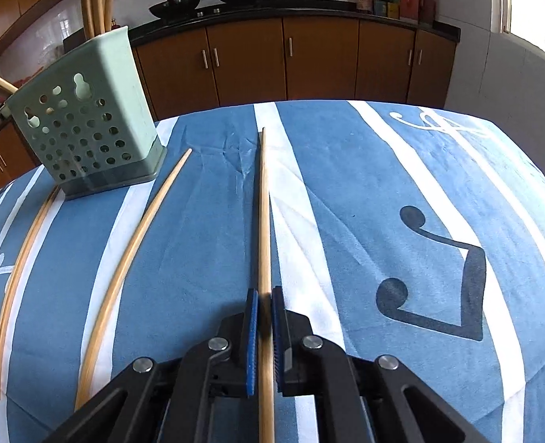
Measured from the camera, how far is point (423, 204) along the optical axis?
0.564 feet

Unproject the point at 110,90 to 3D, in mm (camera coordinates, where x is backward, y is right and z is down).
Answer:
(-134, -120, -101)

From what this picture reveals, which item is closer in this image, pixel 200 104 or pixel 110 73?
pixel 110 73

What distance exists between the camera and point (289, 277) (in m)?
0.137

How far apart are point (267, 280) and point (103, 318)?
0.107 meters

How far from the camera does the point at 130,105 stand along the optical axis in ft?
0.525

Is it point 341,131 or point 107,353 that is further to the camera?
point 341,131

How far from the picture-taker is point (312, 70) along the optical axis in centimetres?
114.7

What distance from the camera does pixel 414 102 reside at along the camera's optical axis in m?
1.301

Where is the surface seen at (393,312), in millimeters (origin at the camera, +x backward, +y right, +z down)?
(-118, 68, 50)

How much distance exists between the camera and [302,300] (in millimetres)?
128

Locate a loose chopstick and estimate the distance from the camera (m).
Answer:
(130, 253), 0.149 m

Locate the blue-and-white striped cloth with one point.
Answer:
(345,223)

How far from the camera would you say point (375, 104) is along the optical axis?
30.3cm

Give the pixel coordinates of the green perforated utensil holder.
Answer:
(85, 131)

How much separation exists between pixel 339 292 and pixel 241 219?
8.1 centimetres

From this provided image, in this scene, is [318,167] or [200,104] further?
[200,104]

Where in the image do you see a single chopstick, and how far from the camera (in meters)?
[264, 223], 0.161 meters

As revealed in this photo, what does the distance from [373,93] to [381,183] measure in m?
1.421

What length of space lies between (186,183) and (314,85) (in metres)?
1.297

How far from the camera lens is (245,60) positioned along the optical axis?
1.068m
